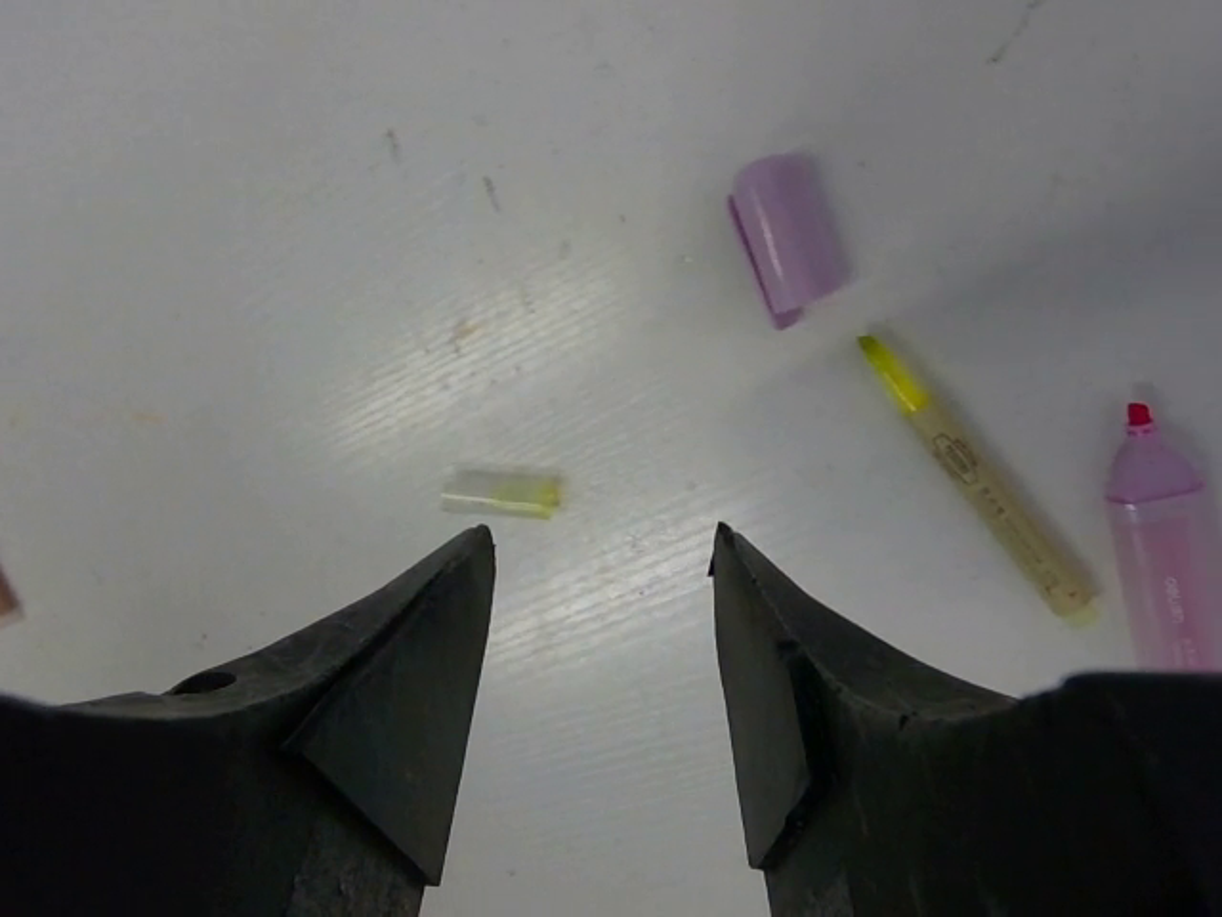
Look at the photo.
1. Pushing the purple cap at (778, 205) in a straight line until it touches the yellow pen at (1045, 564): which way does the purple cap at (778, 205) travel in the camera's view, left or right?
right
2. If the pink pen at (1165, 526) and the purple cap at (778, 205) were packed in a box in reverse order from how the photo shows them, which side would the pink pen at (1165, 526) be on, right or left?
left
